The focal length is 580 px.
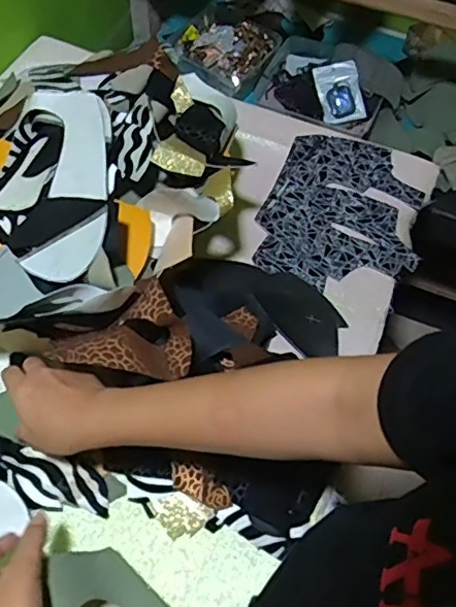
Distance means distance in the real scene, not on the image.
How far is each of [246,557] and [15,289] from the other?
31.7 centimetres

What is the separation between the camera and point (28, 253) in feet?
1.77

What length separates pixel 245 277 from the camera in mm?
674

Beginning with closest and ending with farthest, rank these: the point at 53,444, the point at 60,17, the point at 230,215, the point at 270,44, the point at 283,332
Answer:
1. the point at 53,444
2. the point at 283,332
3. the point at 230,215
4. the point at 60,17
5. the point at 270,44

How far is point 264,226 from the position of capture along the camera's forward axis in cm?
71.4

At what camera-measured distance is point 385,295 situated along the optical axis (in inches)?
26.66

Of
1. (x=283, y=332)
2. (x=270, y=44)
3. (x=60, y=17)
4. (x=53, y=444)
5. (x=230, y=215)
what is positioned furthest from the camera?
(x=270, y=44)

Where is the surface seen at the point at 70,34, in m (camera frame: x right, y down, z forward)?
(-0.255, -0.435, 0.900)

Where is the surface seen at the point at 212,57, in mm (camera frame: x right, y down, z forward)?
(-27, -411, 930)

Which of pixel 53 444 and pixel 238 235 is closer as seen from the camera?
pixel 53 444

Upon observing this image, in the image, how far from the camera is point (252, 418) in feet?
1.35

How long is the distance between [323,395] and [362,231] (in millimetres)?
378

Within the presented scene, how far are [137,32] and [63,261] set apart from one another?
0.69 m

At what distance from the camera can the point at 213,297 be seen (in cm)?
64.6

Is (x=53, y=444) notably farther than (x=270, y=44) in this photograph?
No

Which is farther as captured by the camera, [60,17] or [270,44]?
[270,44]

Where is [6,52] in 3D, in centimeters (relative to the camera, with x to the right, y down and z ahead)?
(-31.7, -36.0, 79.9)

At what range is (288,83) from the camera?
0.91 m

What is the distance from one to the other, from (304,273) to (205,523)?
29.2 cm

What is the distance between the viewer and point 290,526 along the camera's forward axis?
55.5cm

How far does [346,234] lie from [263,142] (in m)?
0.17

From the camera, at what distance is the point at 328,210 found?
0.73 m

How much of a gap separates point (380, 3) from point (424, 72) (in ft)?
0.96
